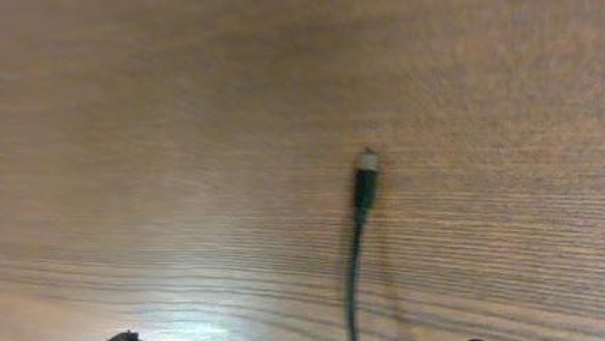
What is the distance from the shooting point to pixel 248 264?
259 millimetres

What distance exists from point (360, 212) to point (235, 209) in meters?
0.078

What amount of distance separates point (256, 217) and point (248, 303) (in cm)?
5.2

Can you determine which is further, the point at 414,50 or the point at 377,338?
the point at 377,338

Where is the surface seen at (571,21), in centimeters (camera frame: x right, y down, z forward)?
(10.1, -5.6, 17.3)

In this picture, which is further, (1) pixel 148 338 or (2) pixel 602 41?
(1) pixel 148 338

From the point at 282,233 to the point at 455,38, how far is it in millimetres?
127

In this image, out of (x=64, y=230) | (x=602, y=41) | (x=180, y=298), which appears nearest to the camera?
(x=602, y=41)

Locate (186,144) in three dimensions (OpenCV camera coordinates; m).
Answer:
(-0.069, -0.015, 0.273)

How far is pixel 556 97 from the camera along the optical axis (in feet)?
0.582

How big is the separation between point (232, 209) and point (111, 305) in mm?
137

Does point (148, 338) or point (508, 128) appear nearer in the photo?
point (508, 128)

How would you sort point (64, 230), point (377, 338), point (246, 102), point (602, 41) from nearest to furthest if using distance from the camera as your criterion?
point (602, 41) < point (377, 338) < point (246, 102) < point (64, 230)

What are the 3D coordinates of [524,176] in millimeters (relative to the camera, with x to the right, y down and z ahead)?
(90, 3, 185)

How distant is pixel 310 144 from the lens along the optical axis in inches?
9.15

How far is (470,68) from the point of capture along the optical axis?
192 millimetres

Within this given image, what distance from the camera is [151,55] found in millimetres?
280

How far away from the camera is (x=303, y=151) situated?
0.770 feet

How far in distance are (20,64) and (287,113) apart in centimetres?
24.0

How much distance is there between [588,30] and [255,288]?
0.652ft

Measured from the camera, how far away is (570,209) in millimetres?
178

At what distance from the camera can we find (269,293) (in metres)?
0.253

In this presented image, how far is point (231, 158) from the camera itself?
25.8cm
